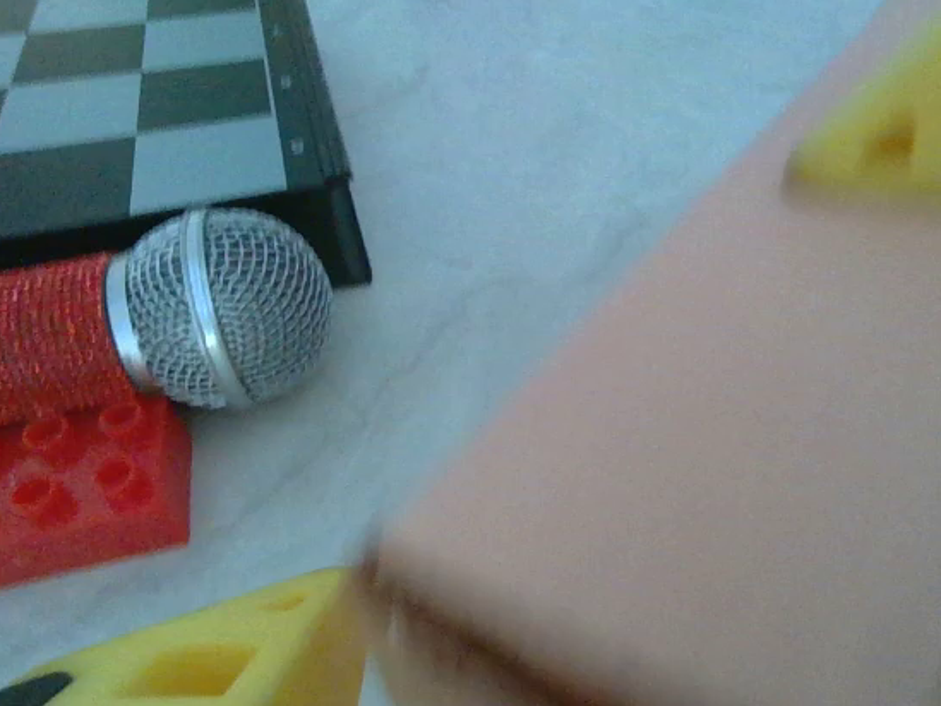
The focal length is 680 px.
Suppose a toy car drives from the microphone @ x=208, y=316 straight to the photo's right side. Does it have to cross the middle of the photo?
Yes
Between saying the checkerboard @ x=149, y=91 is on the photo's right and saying it is on the photo's left, which is accurate, the first or the second?
The second
